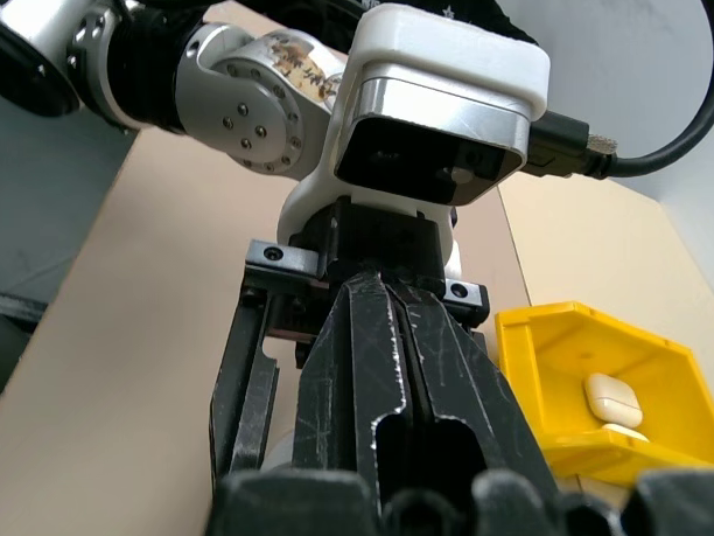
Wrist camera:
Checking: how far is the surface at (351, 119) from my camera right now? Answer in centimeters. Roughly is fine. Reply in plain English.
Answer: The depth of the surface at (351, 119) is 10 cm.
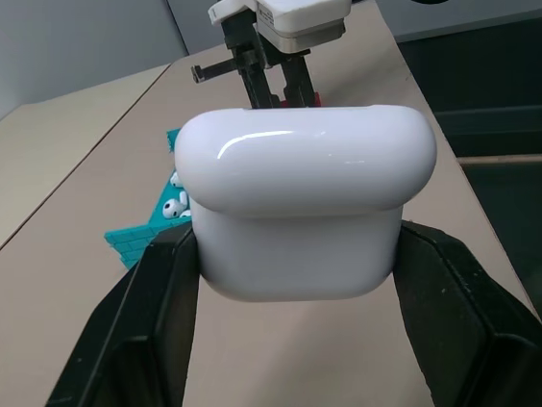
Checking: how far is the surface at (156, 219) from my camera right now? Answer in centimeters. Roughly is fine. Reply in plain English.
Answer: The depth of the surface at (156, 219) is 28 cm.
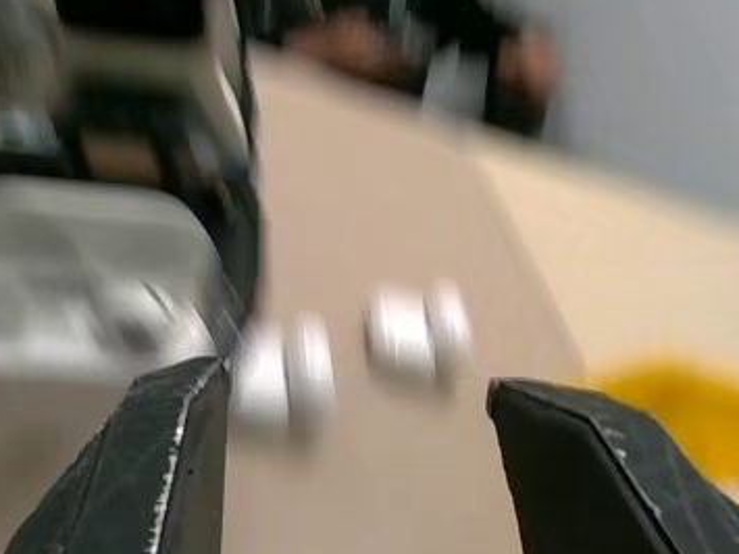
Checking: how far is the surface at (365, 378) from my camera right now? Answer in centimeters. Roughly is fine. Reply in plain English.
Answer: The depth of the surface at (365, 378) is 42 cm.
